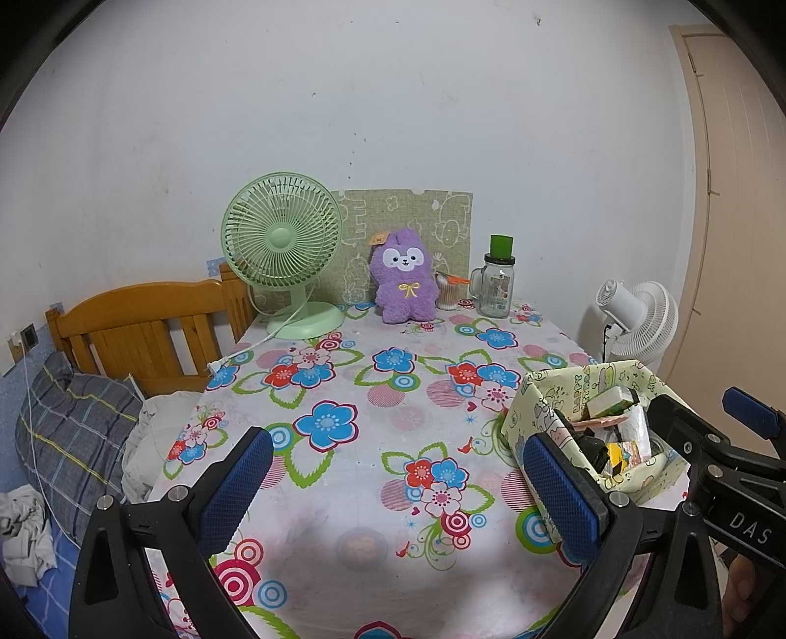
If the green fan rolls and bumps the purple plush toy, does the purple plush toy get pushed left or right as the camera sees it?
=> right
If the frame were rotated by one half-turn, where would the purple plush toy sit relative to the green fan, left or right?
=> left
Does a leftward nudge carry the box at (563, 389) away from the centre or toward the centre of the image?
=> toward the centre
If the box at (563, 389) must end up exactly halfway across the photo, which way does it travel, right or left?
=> left
